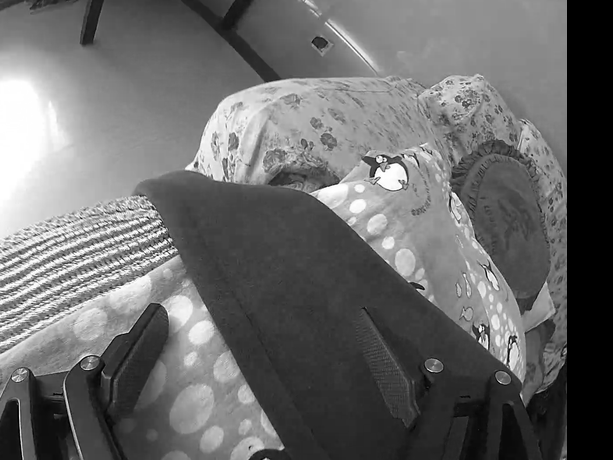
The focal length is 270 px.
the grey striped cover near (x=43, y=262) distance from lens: 94 mm
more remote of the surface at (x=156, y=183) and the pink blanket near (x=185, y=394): the surface at (x=156, y=183)
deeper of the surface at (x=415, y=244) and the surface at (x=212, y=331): the surface at (x=415, y=244)
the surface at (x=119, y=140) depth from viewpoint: 641 mm
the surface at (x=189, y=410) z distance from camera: 85 mm
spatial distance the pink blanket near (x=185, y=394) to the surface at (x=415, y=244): 170 mm
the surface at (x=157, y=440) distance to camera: 72 mm
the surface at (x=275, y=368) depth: 107 mm
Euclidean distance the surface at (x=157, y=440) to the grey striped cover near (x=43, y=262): 98 mm
